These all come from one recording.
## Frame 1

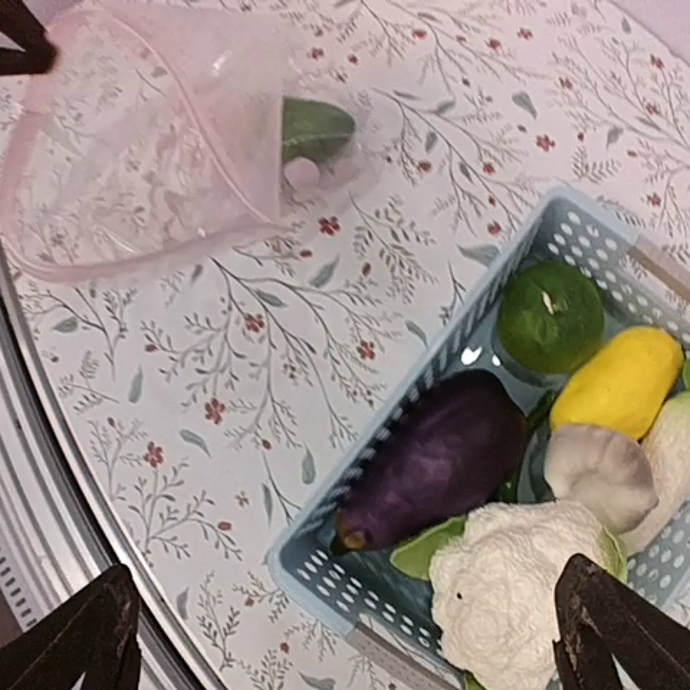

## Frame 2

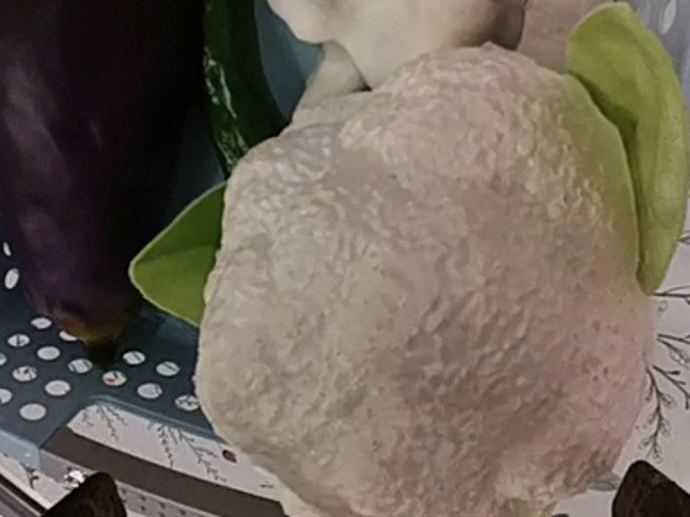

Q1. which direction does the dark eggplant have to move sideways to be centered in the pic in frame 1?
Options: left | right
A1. left

